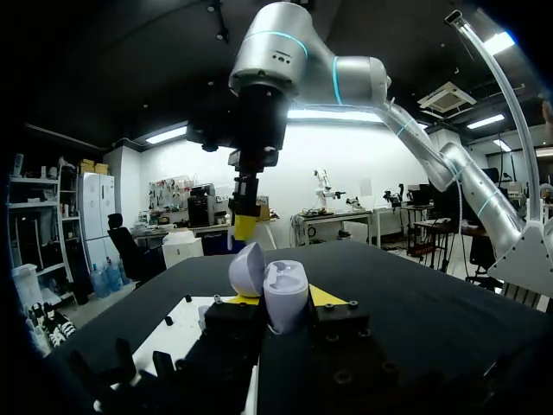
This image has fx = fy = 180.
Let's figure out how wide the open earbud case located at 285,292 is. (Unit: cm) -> 2.3 cm
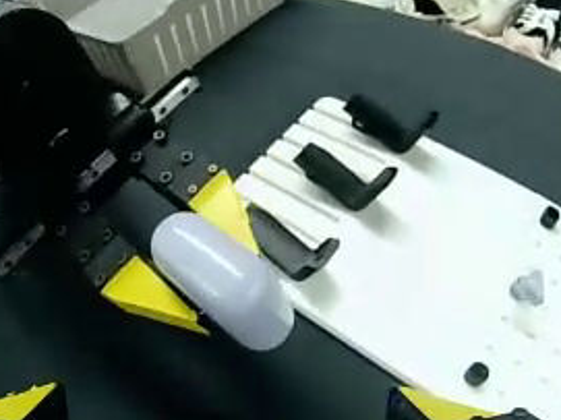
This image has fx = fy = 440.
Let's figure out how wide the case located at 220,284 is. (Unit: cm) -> 2.3 cm
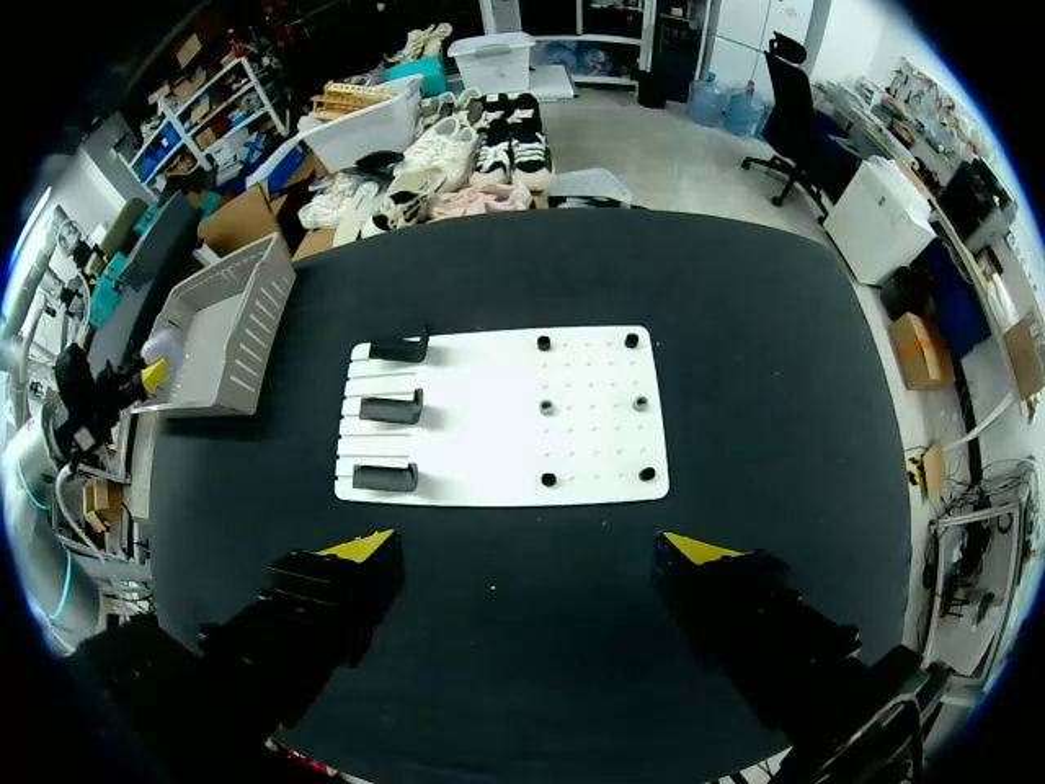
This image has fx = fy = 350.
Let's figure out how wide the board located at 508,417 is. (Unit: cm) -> 16.0 cm
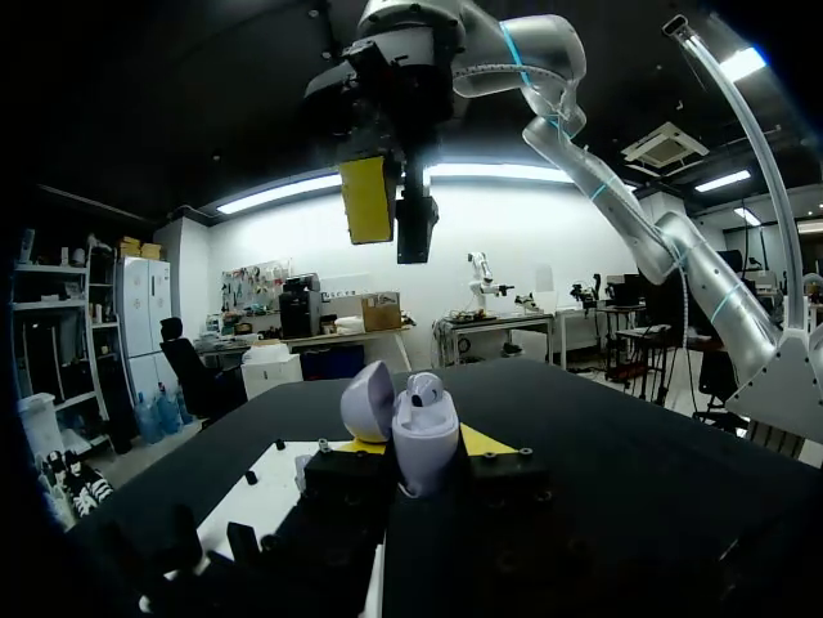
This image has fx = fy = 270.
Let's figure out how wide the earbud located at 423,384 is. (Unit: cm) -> 1.4 cm
